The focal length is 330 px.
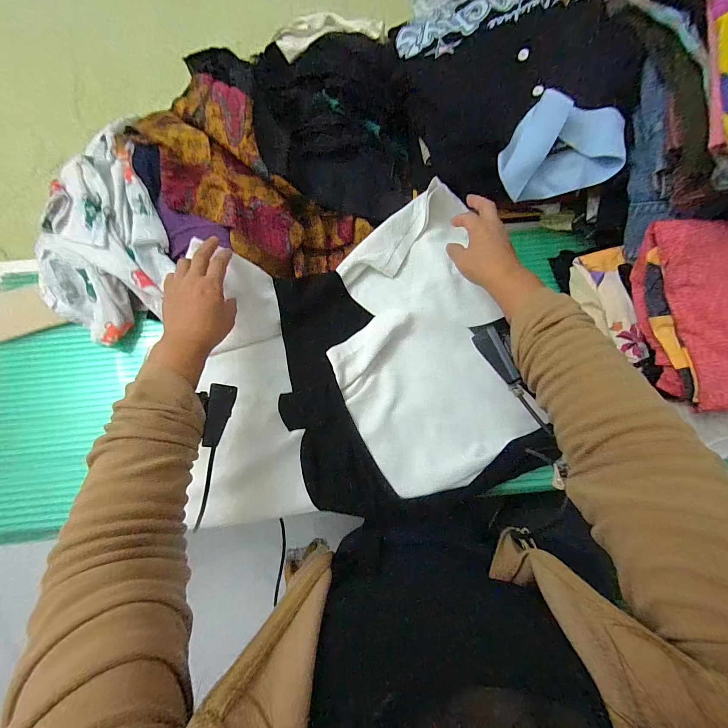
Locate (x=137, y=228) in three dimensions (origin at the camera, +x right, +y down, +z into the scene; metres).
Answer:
(-0.316, -0.189, 0.467)

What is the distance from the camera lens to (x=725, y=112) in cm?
32.8

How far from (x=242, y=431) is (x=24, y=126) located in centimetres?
80.9

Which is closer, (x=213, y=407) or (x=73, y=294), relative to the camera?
(x=213, y=407)

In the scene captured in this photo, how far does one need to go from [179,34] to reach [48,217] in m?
0.584

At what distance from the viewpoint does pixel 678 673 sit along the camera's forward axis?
0.509 ft

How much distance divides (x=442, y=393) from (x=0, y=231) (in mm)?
891

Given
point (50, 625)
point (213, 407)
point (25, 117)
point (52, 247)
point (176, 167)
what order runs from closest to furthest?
point (50, 625), point (213, 407), point (176, 167), point (52, 247), point (25, 117)

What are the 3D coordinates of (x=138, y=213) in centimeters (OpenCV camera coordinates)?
(-31.0, -20.7, 46.0)

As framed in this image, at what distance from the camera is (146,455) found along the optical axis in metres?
0.305

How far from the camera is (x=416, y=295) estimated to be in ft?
1.735

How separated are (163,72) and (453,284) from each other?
79.0cm

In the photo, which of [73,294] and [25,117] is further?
[25,117]

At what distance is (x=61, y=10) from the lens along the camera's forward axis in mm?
732

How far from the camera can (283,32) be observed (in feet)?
2.091

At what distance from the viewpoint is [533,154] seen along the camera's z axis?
1.444 ft

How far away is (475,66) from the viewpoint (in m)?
0.483

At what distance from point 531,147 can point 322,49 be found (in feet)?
1.321

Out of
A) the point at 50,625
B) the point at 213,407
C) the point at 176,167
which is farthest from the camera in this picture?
the point at 176,167

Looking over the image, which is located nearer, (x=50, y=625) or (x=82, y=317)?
(x=50, y=625)

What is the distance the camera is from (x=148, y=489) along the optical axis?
29.9 cm

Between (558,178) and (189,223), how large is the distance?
51.5 centimetres

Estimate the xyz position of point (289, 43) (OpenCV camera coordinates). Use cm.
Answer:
(-13.9, -59.8, 62.5)
